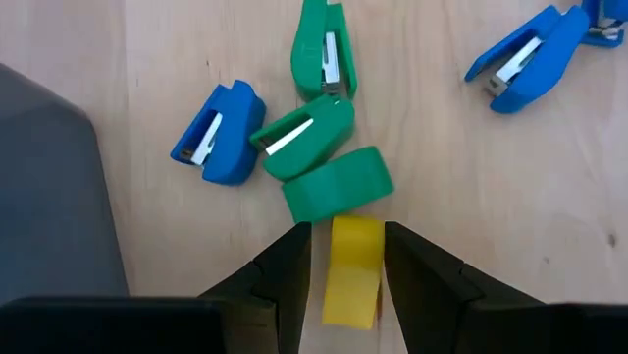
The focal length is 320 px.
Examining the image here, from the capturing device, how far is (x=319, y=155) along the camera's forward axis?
11.6 cm

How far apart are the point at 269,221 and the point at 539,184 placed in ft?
0.354

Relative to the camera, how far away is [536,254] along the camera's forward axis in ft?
0.396

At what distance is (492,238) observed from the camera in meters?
0.123

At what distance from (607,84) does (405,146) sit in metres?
0.084

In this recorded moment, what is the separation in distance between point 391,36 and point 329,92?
1.61 inches

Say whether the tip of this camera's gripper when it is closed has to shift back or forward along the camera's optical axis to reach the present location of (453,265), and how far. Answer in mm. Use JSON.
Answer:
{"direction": "back", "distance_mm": 37}

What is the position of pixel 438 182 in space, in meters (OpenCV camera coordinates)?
(0.048, 0.001, 0.126)

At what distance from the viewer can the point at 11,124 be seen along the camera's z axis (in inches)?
3.75

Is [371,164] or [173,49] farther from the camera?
[173,49]

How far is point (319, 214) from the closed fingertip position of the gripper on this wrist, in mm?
12

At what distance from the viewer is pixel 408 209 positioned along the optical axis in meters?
0.126

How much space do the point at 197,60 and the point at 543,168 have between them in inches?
5.95

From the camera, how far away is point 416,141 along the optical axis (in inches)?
5.07

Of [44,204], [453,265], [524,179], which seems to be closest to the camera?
[453,265]

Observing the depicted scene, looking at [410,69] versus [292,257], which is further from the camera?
[410,69]

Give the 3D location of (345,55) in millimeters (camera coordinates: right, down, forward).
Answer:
(11, -47, 120)

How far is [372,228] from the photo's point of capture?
106 millimetres

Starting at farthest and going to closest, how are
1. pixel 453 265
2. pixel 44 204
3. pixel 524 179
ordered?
pixel 524 179
pixel 44 204
pixel 453 265

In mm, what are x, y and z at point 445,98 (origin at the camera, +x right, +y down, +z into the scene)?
(53, -33, 130)

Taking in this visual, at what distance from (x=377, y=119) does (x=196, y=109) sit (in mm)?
78

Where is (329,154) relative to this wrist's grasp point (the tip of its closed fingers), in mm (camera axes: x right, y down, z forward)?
(-5, -29, 12)

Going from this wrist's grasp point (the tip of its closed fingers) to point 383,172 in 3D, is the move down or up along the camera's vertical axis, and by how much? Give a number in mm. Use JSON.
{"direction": "up", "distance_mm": 22}

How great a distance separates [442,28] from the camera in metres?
0.133

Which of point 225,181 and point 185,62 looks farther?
point 185,62

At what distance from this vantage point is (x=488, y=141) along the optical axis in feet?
0.416

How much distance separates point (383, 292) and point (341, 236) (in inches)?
1.39
